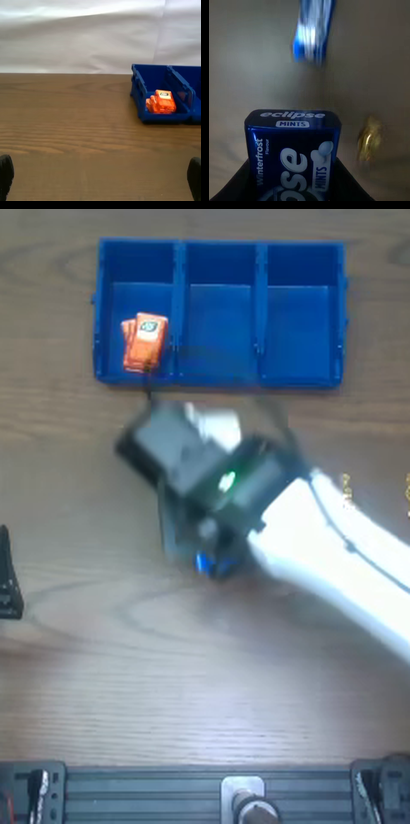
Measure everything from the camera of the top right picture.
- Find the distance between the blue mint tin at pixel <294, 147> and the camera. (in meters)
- about 0.064 meters
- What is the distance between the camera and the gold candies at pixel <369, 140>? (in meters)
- about 0.239 meters
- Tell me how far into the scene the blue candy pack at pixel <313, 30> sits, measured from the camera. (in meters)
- about 0.221 meters
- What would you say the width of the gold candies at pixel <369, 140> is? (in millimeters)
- about 28 millimeters
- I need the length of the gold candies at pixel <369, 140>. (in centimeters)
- about 5.9 centimeters
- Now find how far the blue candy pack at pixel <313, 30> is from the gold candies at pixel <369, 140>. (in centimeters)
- about 15.7 centimeters
